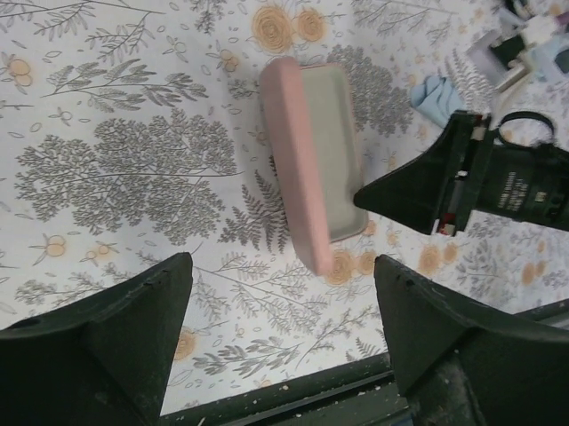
### What depth would a depth sensor at the camera report for the surface at [107, 161] in centimetres? Reply in plain English.
Its depth is about 25.0 cm.

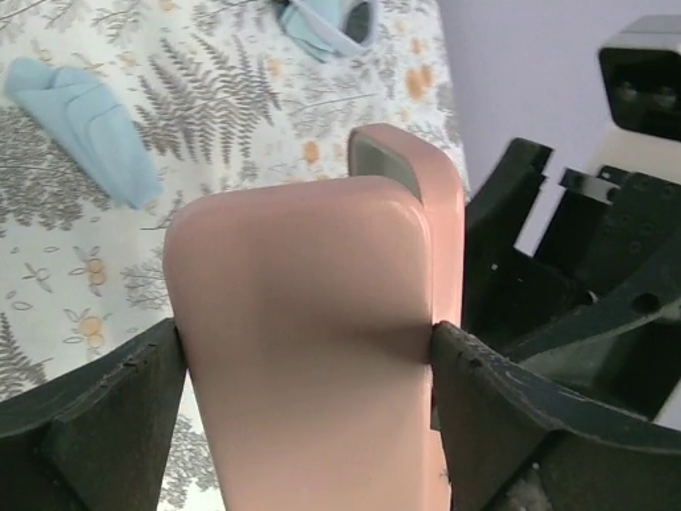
### What depth would a depth sensor at the camera report for the surface at [326, 452] in centimetres? Reply in plain English.
Its depth is about 15.3 cm.

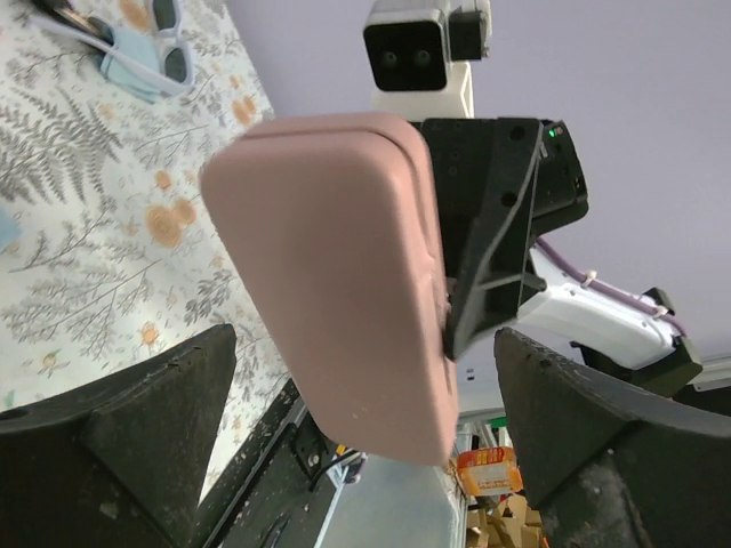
### What depth would a depth sensor at the camera report for the surface at [701, 339] in centimetres? Reply in plain English.
Its depth is about 79.0 cm.

